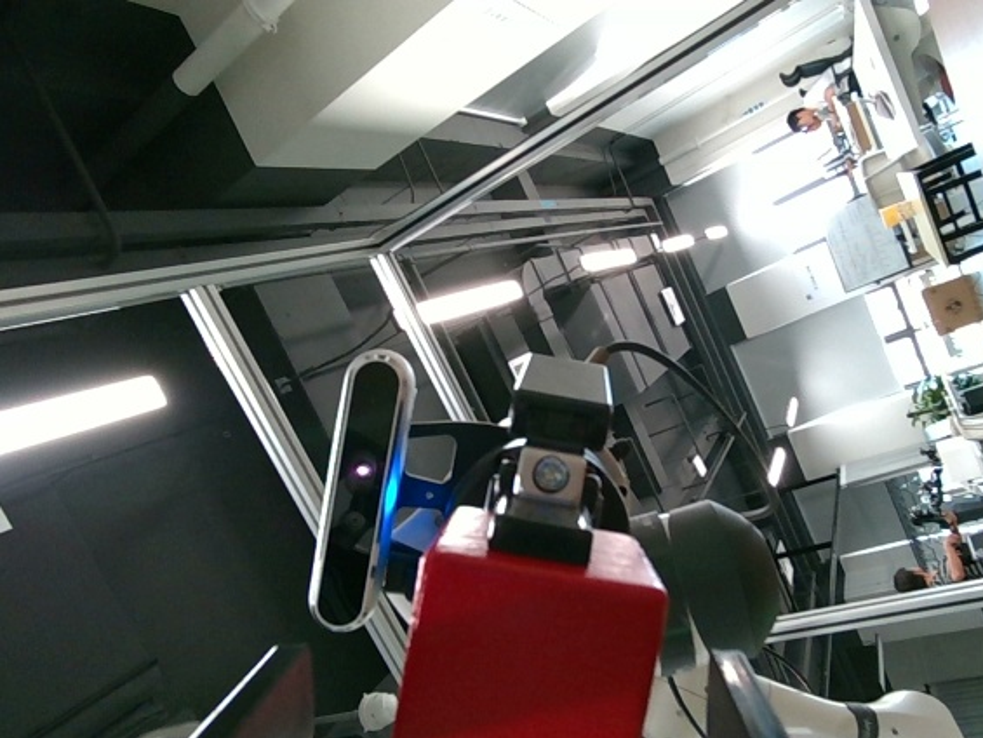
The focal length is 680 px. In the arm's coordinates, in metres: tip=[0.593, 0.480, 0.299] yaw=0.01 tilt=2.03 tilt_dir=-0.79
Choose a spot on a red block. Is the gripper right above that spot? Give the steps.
Red block: pixel (531, 657)
Spot straight below the gripper: right of the picture
Gap right in the picture ≈ -0.018 m
Gap up in the picture ≈ 0.004 m
Picture right, in the arm's axes = (cos(yaw), sin(yaw)) = (cos(0.01), sin(0.01)) = (1.000, 0.010)
Picture up, in the arm's axes = (-sin(yaw), cos(yaw)) = (-0.010, 1.000)
Move = gap right × picture right + gap up × picture up = -0.018 × (1.000, 0.010) + 0.004 × (-0.010, 1.000) = (-0.018, 0.004) m
Target = tip + move = (0.593, 0.480) + (-0.018, 0.004) = (0.575, 0.484) m
Length of the move = √((-0.018)² + 0.004²) = 0.018 m
Lined up (within 0.02 m)? 0.018 < 0.02, so yes
